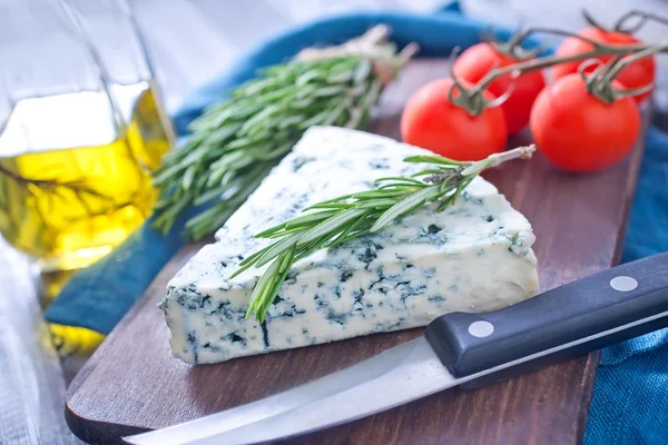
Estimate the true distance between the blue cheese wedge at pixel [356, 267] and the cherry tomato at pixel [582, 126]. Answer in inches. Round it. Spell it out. four inches
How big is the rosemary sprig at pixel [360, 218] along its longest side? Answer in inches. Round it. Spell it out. four inches
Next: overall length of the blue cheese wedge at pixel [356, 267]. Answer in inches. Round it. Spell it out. four inches
